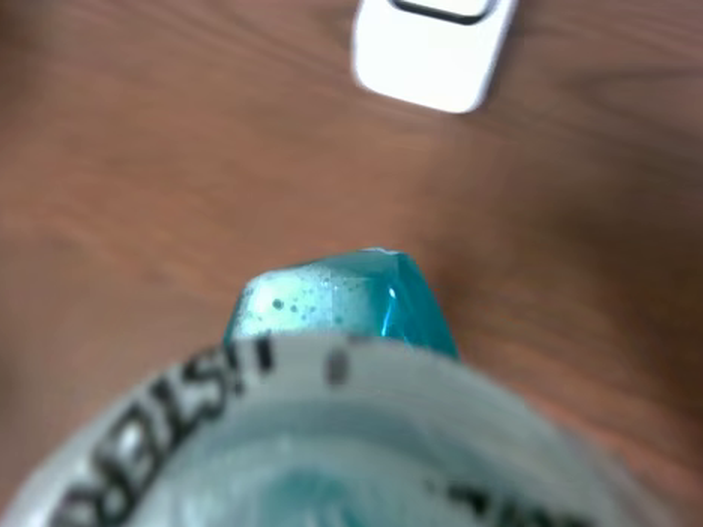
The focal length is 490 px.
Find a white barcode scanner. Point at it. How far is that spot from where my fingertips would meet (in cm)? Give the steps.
Where the fingertips would meet: at (326, 447), depth ≈ 9.5 cm
White barcode scanner: at (427, 42), depth ≈ 29.6 cm
Forward = object depth - fingertip depth = 29.6 - 9.5 = 20.1 cm
Right of the fingertips ≈ 6.1 cm
Down from the fingertips ≈ -17.2 cm
Straight-line distance = sqrt(forward^2 + right^2 + down^2) = sqrt(20.1^2 + 6.1^2 + (-17.2)^2) = 27.1 cm
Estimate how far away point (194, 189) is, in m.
0.359
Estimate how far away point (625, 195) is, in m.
0.323
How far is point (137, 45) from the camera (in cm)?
40.1
